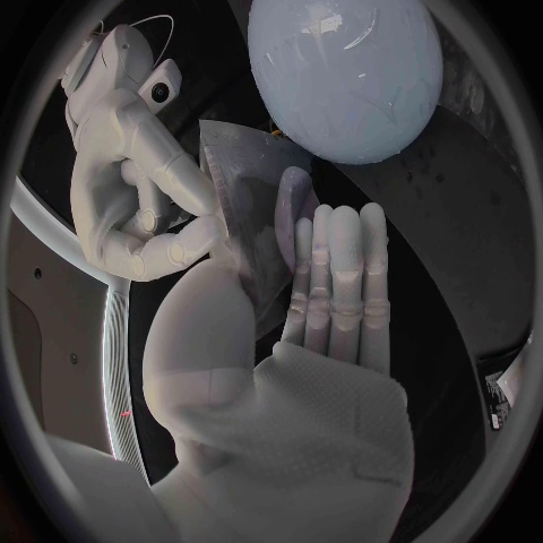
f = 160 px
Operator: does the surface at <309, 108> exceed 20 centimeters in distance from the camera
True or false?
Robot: false
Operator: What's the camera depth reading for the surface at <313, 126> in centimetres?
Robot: The surface at <313, 126> is at a depth of 8.9 centimeters.
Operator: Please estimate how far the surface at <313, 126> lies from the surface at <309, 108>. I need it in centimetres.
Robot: The surface at <313, 126> and the surface at <309, 108> are 1.3 centimeters apart.
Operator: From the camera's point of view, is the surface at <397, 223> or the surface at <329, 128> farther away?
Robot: Between the surface at <397, 223> and the surface at <329, 128>, the one that lies farther from the camera is the surface at <397, 223>.
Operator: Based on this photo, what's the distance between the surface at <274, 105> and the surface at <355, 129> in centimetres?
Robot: As the crow flies, the surface at <274, 105> to the surface at <355, 129> is 6.3 centimeters.
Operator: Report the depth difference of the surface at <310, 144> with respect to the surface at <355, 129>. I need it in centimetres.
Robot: The depth gap between the surface at <355, 129> and the farther surface at <310, 144> is 3.1 centimeters.
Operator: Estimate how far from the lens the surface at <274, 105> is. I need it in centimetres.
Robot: Relative to the camera, the surface at <274, 105> sits at a depth of 9.3 centimeters.
